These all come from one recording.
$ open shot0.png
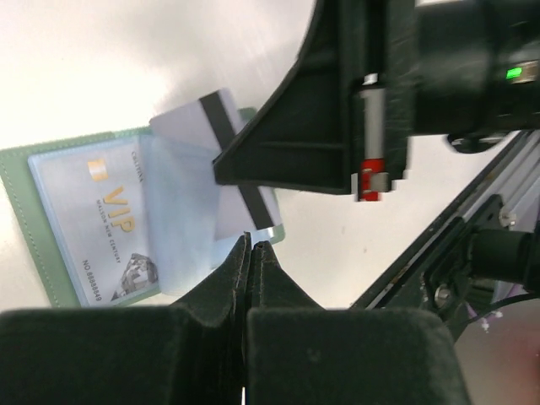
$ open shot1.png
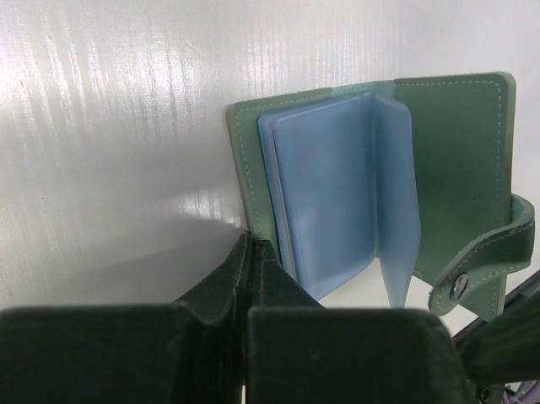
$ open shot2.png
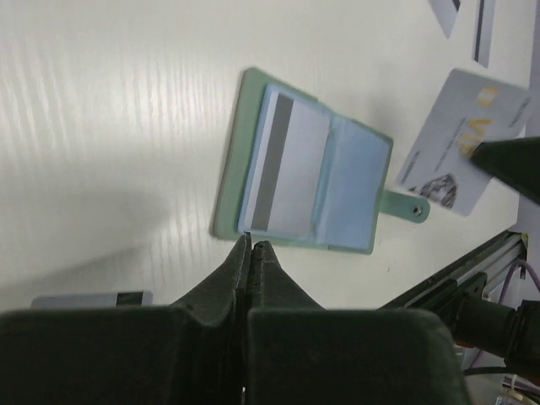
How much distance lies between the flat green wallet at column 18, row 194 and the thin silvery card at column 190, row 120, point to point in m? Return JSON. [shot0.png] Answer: {"estimate_m": 0.098}
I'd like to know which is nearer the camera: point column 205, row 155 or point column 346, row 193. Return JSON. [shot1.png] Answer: {"estimate": "point column 205, row 155"}
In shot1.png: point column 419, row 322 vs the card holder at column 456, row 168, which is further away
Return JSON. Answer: {"estimate": "card holder at column 456, row 168"}
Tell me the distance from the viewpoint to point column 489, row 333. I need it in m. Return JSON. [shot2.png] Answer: {"estimate_m": 0.393}
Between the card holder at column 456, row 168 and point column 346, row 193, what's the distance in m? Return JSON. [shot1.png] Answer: {"estimate_m": 0.048}
